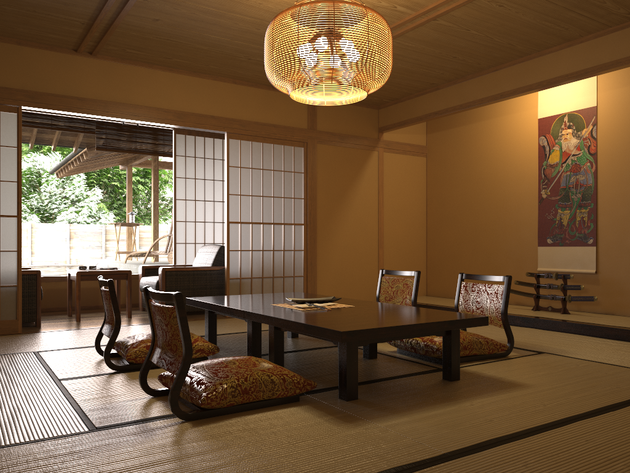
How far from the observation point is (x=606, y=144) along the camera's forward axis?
525cm

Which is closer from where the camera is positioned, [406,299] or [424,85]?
[406,299]

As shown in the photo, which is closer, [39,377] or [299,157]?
[39,377]

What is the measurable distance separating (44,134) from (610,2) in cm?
695

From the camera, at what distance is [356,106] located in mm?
6628

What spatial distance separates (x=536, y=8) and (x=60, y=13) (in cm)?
356

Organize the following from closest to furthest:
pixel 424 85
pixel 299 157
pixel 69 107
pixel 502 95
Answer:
1. pixel 69 107
2. pixel 502 95
3. pixel 424 85
4. pixel 299 157

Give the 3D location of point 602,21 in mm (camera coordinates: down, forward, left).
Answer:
(-1765, 4262, -2242)

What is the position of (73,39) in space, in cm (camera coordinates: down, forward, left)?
(-177, 464, 206)

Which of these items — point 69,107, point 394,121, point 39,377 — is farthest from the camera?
point 394,121

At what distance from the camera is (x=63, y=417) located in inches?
92.3

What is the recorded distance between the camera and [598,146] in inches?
209

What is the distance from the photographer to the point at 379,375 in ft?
10.3

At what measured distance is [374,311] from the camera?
3.22 m

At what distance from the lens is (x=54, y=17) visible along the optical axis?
13.8 ft

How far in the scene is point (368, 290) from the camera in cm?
672

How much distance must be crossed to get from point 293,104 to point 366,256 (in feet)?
6.62

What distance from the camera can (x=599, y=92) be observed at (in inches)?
209

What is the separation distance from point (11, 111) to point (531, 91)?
181 inches

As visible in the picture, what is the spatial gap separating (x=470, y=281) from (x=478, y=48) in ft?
9.37

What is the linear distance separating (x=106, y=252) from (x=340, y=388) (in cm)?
1100

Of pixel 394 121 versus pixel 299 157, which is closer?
pixel 394 121

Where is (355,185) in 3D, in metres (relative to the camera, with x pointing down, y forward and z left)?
(-0.75, 6.62, -0.49)
